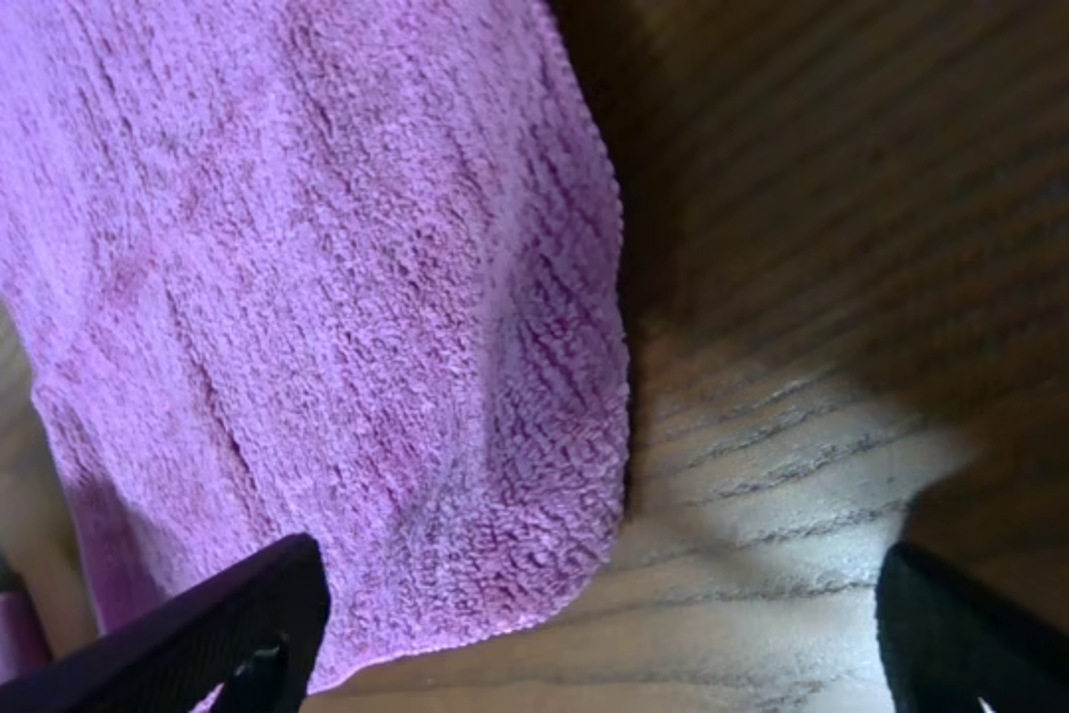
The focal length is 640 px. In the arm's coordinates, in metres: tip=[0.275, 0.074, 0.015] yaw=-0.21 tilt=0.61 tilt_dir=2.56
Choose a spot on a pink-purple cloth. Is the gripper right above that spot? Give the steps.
Pink-purple cloth: at (295, 197)
Spot straight below the gripper: (676, 519)
Gap right in the picture: about -0.106 m
Gap up in the picture: about 0.058 m
Picture right, in the arm's axes = (cos(yaw), sin(yaw)) = (cos(-0.21), sin(-0.21)) = (0.978, -0.208)
Picture up, in the arm's axes = (-sin(yaw), cos(yaw)) = (0.208, 0.978)
Move = gap right * picture right + gap up * picture up = -0.106 * (0.978, -0.208) + 0.058 * (0.208, 0.978) = (-0.092, 0.079) m
Goal = tip + move = (0.275, 0.074) + (-0.092, 0.079) = (0.183, 0.153) m
Distance to move = sqrt((-0.092)^2 + 0.079^2) = 0.121 m
Lined up (within 0.02 m)? 0.121 >= 0.02, so no
